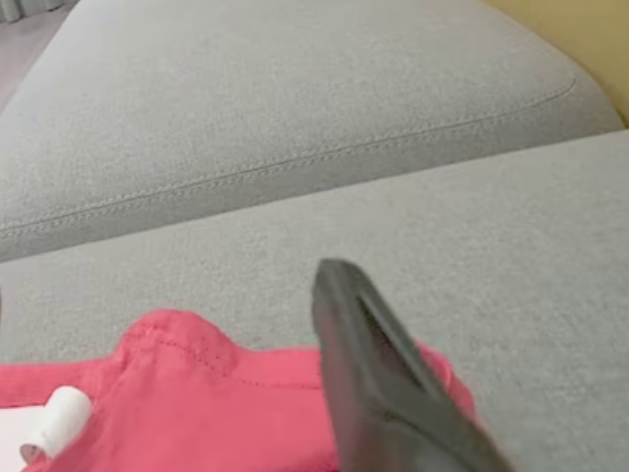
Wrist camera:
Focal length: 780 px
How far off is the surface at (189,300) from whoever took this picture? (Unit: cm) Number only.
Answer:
34.6
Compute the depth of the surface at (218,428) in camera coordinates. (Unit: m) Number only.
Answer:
0.237
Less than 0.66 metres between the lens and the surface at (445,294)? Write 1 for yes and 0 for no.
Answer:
1
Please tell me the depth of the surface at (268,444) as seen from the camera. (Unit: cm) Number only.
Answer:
23.0
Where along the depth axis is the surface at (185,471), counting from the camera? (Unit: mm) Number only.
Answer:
225
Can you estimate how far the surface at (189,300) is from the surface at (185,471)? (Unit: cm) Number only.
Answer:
12.9
